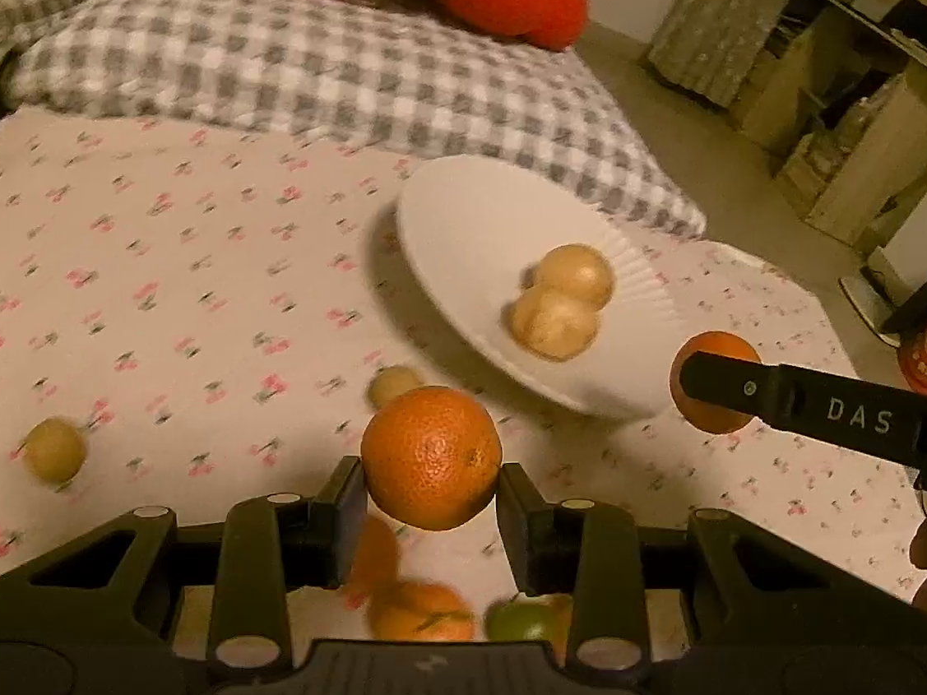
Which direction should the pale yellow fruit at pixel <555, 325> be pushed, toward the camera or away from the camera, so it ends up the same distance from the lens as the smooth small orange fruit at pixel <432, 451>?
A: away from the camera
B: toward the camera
B

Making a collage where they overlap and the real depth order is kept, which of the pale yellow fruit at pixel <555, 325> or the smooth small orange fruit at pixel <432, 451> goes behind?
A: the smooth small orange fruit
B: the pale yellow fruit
B

